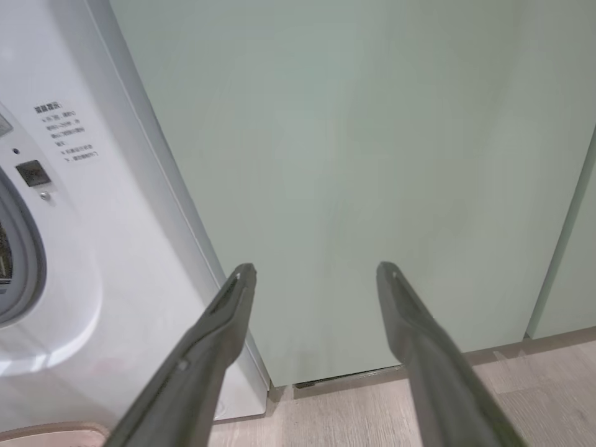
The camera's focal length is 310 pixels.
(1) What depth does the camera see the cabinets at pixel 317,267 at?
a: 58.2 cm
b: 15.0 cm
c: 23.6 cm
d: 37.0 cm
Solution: d: 37.0 cm
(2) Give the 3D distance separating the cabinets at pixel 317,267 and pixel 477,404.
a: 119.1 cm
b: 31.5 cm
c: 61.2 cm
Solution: b: 31.5 cm
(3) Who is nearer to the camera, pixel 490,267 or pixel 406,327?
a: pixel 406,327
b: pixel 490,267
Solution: a: pixel 406,327
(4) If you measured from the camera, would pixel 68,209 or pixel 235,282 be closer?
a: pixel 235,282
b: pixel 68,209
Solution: a: pixel 235,282
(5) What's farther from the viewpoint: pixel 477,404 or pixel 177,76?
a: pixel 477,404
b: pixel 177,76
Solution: b: pixel 177,76
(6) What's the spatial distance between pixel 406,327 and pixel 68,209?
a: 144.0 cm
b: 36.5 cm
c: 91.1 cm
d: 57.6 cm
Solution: b: 36.5 cm
